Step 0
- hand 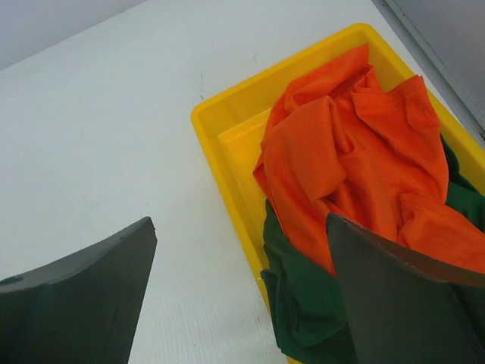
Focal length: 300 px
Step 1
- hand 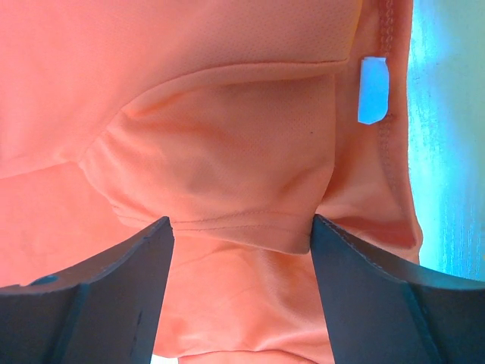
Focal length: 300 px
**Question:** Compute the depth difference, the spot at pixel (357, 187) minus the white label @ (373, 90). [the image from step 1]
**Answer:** Around 1in

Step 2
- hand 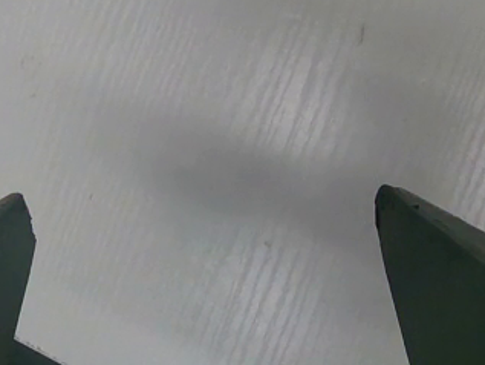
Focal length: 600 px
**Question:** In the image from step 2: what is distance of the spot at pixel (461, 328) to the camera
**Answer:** Around 4in

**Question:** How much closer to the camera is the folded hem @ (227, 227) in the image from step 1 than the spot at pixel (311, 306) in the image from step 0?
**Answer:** 4in

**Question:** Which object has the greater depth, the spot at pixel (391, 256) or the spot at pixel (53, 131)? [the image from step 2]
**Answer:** The spot at pixel (53, 131)

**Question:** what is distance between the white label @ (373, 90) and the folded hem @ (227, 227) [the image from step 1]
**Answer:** Around 4in

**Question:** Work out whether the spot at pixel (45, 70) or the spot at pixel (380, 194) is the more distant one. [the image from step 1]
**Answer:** The spot at pixel (45, 70)

